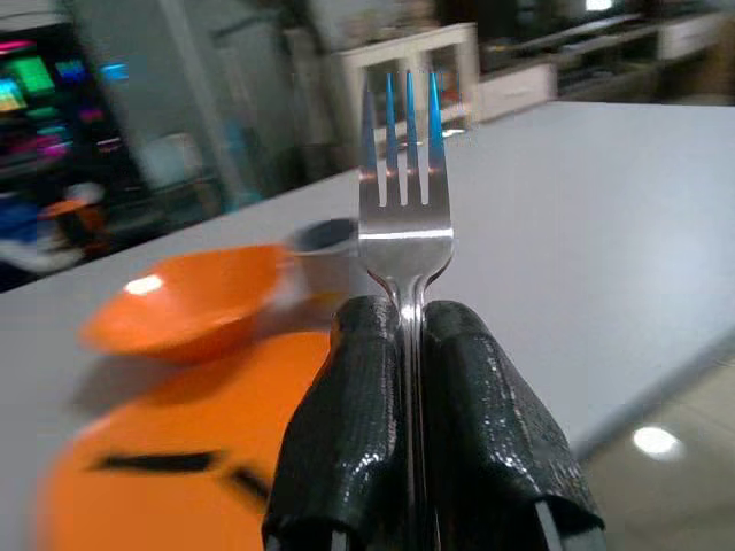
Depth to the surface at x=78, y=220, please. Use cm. 83
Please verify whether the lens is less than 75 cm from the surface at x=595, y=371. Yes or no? yes
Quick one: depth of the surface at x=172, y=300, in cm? 47
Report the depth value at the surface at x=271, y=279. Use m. 0.44
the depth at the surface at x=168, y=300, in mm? 468
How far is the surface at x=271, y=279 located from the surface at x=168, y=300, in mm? 115
